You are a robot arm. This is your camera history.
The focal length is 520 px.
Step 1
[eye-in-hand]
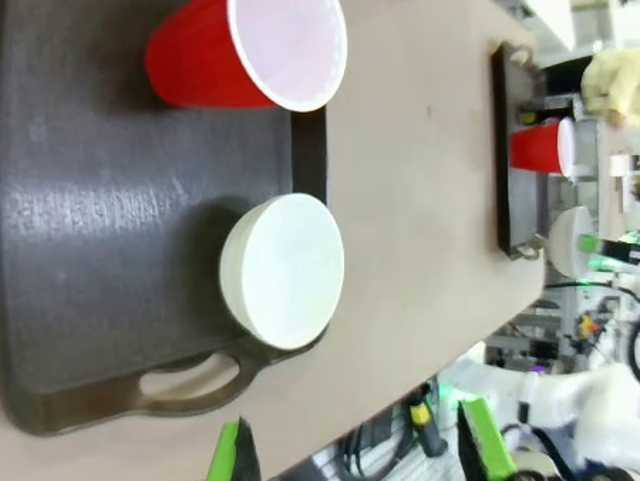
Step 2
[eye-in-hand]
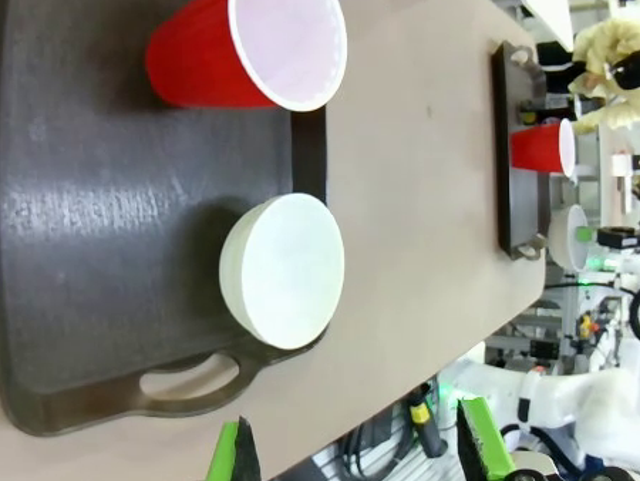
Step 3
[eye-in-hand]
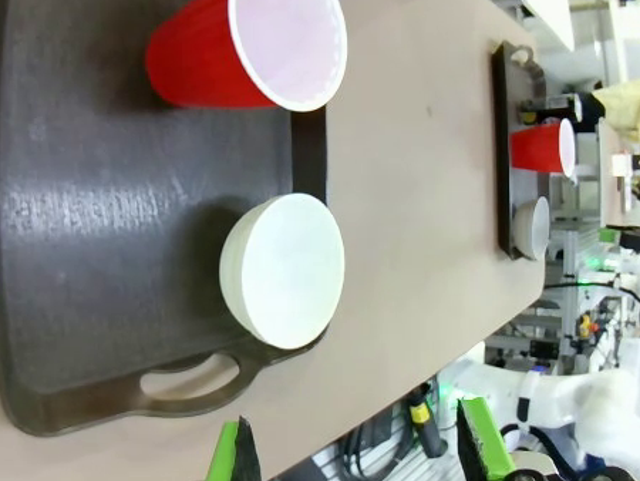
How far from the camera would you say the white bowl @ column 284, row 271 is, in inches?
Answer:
15.0
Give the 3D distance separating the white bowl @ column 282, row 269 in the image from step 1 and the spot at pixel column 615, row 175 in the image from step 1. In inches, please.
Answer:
92.5
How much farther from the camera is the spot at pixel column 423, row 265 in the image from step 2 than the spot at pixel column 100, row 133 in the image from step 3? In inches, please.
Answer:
13.8
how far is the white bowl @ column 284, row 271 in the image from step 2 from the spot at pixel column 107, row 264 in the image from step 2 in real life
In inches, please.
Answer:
5.1
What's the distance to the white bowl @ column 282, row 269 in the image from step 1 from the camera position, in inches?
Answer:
15.0
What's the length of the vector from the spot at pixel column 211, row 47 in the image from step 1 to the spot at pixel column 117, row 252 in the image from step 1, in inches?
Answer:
6.1
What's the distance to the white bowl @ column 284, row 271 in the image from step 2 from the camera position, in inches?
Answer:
15.0
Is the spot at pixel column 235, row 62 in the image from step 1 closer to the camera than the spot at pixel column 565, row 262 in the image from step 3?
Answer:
Yes.
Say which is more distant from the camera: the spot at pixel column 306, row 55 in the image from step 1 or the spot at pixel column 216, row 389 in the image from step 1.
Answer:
spot at pixel column 216, row 389 in the image from step 1
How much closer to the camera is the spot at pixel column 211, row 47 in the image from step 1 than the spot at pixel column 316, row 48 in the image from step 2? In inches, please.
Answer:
2.1
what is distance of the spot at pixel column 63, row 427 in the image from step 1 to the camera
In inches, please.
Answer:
11.1
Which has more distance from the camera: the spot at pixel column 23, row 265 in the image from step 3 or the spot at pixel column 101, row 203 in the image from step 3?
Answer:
spot at pixel column 101, row 203 in the image from step 3
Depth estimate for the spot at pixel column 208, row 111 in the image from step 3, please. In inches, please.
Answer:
15.8
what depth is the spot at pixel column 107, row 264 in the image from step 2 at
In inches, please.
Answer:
12.9
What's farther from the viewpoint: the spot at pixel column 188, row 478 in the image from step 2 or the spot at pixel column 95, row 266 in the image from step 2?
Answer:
spot at pixel column 188, row 478 in the image from step 2
